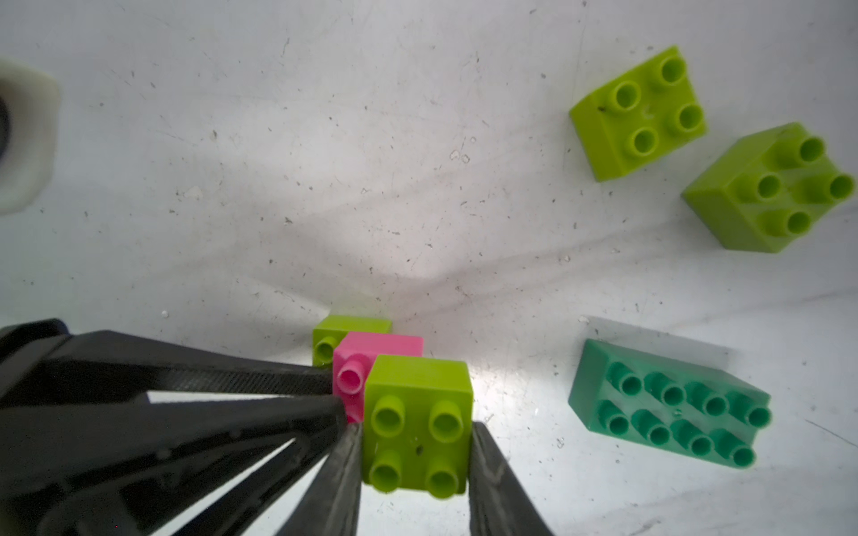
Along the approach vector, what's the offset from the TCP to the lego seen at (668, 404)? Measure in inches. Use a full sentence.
The fingertips would draw even with the lego seen at (668, 404) after a forward move of 0.8 in.
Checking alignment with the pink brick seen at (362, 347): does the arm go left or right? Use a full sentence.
Compared with the jaws, the pink brick seen at (362, 347) is off to the left.
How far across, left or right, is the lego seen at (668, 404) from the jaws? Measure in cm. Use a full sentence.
For the fingers to line up with the lego seen at (668, 404), the hand should shift 9.5 cm right.
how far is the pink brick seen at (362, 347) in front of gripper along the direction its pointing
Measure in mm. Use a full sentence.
For the fingertips to be even with the pink brick seen at (362, 347), the arm must advance 24 mm.
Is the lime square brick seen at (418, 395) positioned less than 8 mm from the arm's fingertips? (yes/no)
no
